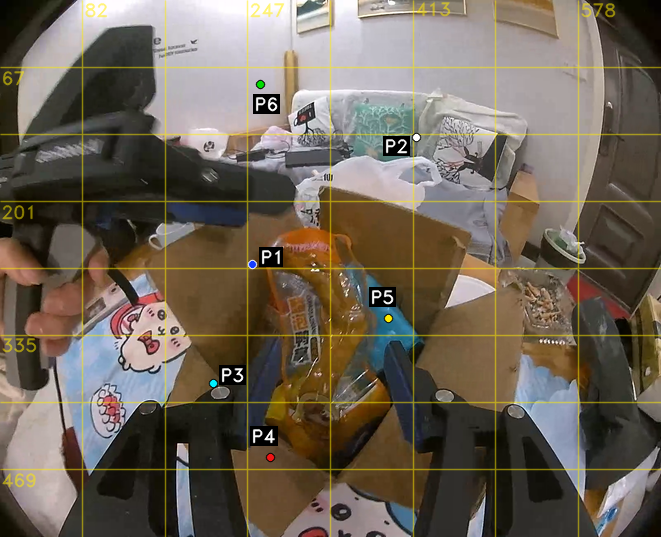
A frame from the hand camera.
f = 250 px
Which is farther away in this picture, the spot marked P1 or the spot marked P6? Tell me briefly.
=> The spot marked P6, I'd say.
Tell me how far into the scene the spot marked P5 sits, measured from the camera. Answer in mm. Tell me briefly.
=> Roughly 193 millimetres from the viewpoint.
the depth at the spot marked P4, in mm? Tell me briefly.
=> 113 millimetres.
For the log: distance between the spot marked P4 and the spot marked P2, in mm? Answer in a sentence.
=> That's roughly 1641 millimetres.
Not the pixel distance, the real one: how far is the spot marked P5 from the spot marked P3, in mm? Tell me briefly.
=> Approximately 136 millimetres.
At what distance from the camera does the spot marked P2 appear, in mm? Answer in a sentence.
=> It's roughly 1306 millimetres from the lens.
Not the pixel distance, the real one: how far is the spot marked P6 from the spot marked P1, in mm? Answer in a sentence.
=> That's roughly 2243 millimetres.
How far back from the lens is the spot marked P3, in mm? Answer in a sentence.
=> Its depth is about 143 millimetres.
